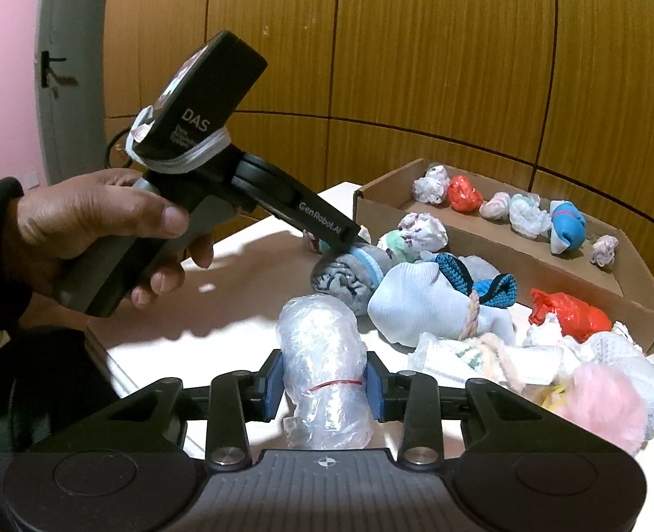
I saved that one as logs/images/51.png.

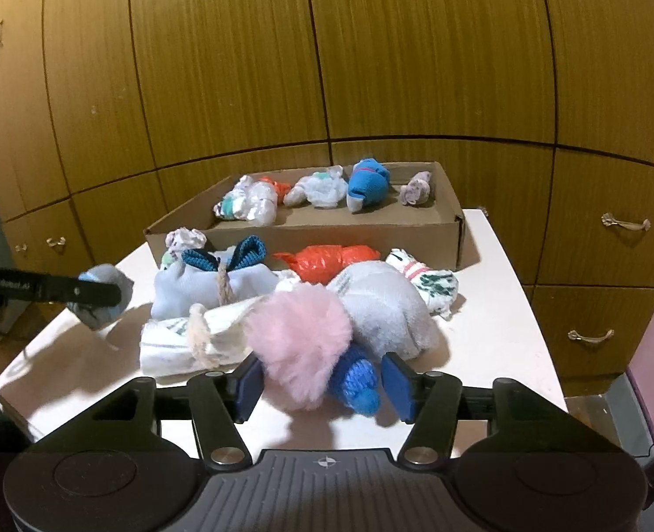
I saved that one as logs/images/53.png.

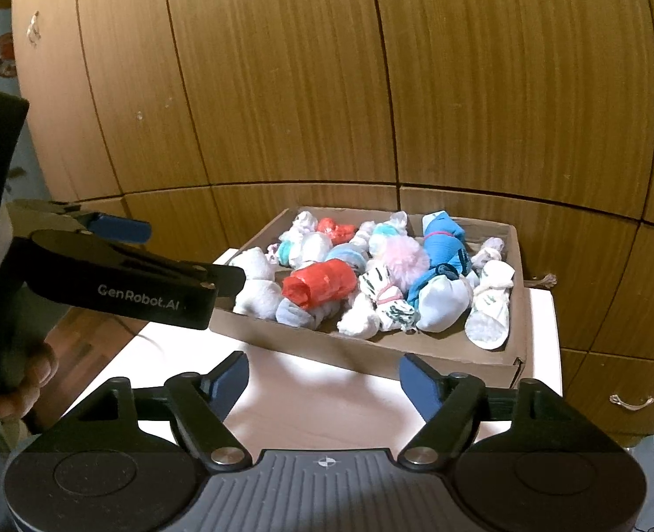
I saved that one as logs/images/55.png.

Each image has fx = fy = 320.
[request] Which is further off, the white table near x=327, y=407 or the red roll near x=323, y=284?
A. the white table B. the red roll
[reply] B.
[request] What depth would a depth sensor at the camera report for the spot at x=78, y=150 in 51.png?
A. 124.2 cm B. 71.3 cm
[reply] A.
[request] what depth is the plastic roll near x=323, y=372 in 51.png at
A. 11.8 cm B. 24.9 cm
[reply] A.
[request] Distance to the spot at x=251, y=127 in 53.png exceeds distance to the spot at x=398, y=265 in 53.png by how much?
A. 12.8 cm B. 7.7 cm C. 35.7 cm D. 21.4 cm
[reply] D.
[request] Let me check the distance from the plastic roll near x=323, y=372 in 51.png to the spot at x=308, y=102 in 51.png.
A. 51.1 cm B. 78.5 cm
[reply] A.
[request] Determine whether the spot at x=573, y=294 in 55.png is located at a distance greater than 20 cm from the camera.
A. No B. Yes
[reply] B.
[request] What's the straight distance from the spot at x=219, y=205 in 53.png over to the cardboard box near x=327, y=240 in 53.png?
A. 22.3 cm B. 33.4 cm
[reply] A.
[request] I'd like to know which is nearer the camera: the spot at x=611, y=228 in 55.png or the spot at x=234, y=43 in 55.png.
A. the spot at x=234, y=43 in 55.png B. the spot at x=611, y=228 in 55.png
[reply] B.
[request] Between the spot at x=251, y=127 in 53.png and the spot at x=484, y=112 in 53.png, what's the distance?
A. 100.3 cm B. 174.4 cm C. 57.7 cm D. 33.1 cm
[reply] D.
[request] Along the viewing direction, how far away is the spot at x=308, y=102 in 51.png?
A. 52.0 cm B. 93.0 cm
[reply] A.
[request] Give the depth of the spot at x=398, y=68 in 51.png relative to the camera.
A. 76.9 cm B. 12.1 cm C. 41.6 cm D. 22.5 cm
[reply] C.
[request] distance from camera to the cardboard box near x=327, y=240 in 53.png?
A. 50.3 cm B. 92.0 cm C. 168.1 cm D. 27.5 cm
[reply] D.
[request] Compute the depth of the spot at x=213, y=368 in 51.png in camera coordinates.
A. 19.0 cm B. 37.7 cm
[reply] A.
